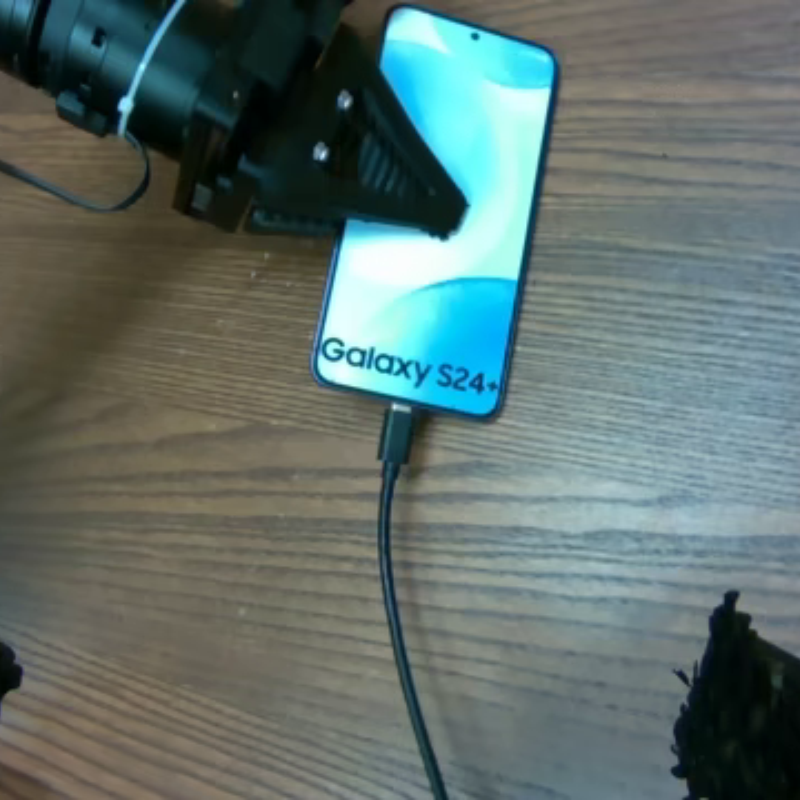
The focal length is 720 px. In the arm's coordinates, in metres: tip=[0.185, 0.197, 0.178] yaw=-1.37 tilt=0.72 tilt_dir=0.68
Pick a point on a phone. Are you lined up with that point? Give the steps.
Phone: at (414, 343)
Where the gripper would land if lowered straight down: (541, 586)
Error right in the picture ≈ -0.044 m
Error up in the picture ≈ 0.094 m
Picture right, in the arm's axes = (cos(yaw), sin(yaw)) = (cos(-1.37), sin(-1.37)) = (0.199, -0.980)
Picture up, in the arm's axes = (-sin(yaw), cos(yaw)) = (0.980, 0.199)
Move = error right × picture right + error up × picture up = -0.044 × (0.199, -0.980) + 0.094 × (0.980, 0.199) = (0.083, 0.062) m
Target = tip + move = (0.185, 0.197) + (0.083, 0.062) = (0.268, 0.259) m
Length of the move = √(0.083² + 0.062²) = 0.104 m
Lined up (within 0.02 m)? 0.104 ≥ 0.02, so no
